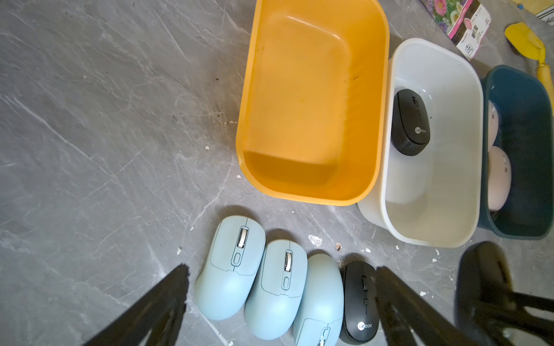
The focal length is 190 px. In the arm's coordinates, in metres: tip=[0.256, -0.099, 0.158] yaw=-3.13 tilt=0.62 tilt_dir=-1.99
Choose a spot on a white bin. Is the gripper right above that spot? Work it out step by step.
White bin: pixel (422, 201)
Where the gripper would land: (246, 225)
Gap right in the image ≈ 0.284 m
Gap up in the image ≈ 0.017 m
Image right, in the arm's axes = (cos(yaw), sin(yaw)) = (cos(-3.13), sin(-3.13)) = (-1.000, -0.012)
Image up, in the arm's axes = (-sin(yaw), cos(yaw)) = (0.012, -1.000)
Move = gap right * image right + gap up * image up = 0.284 * (-1.000, -0.012) + 0.017 * (0.012, -1.000) = (-0.284, -0.020) m
New position = tip + move = (0.256, -0.099) + (-0.284, -0.020) = (-0.028, -0.119) m
Distance to move = sqrt((-0.284)^2 + (-0.020)^2) = 0.285 m
Lined up (within 0.02 m)? 0.285 >= 0.02, so no
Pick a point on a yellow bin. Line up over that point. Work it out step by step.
Yellow bin: pixel (310, 130)
Where the gripper would land: (246, 225)
Gap right in the image ≈ 0.089 m
Gap up in the image ≈ 0.113 m
Image right, in the arm's axes = (cos(yaw), sin(yaw)) = (cos(-3.13), sin(-3.13)) = (-1.000, -0.012)
Image up, in the arm's axes = (-sin(yaw), cos(yaw)) = (0.012, -1.000)
Move = gap right * image right + gap up * image up = 0.089 * (-1.000, -0.012) + 0.113 * (0.012, -1.000) = (-0.088, -0.114) m
New position = tip + move = (0.256, -0.099) + (-0.088, -0.114) = (0.168, -0.213) m
Distance to move = sqrt((-0.088)^2 + (-0.114)^2) = 0.144 m
Lined up already (within 0.02 m)? 0.144 >= 0.02, so no
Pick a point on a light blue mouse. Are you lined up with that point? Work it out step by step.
Light blue mouse: pixel (226, 279)
Where the gripper would land: (246, 225)
Gap right in the image ≈ -0.022 m
Gap up in the image ≈ -0.047 m
Image right, in the arm's axes = (cos(yaw), sin(yaw)) = (cos(-3.13), sin(-3.13)) = (-1.000, -0.012)
Image up, in the arm's axes = (-sin(yaw), cos(yaw)) = (0.012, -1.000)
Move = gap right * image right + gap up * image up = -0.022 * (-1.000, -0.012) + (-0.047) * (0.012, -1.000) = (0.021, 0.047) m
New position = tip + move = (0.256, -0.099) + (0.021, 0.047) = (0.277, -0.052) m
Distance to move = sqrt(0.021^2 + 0.047^2) = 0.051 m
Lined up (within 0.02 m)? 0.051 >= 0.02, so no
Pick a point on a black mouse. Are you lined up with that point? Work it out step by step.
Black mouse: pixel (360, 321)
Where the gripper would land: (246, 225)
Gap right in the image ≈ 0.138 m
Gap up in the image ≈ -0.114 m
Image right, in the arm's axes = (cos(yaw), sin(yaw)) = (cos(-3.13), sin(-3.13)) = (-1.000, -0.012)
Image up, in the arm's axes = (-sin(yaw), cos(yaw)) = (0.012, -1.000)
Move = gap right * image right + gap up * image up = 0.138 * (-1.000, -0.012) + (-0.114) * (0.012, -1.000) = (-0.139, 0.112) m
New position = tip + move = (0.256, -0.099) + (-0.139, 0.112) = (0.117, 0.013) m
Distance to move = sqrt((-0.139)^2 + 0.112^2) = 0.179 m
Lined up (within 0.02 m)? 0.179 >= 0.02, so no
